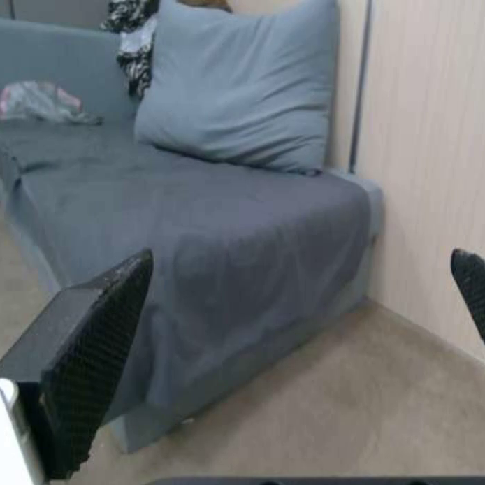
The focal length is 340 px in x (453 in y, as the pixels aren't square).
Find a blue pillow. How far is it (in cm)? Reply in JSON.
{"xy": [241, 91], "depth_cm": 99.6}
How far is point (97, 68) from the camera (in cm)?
144.7
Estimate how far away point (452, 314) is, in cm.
91.2
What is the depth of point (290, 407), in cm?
70.1
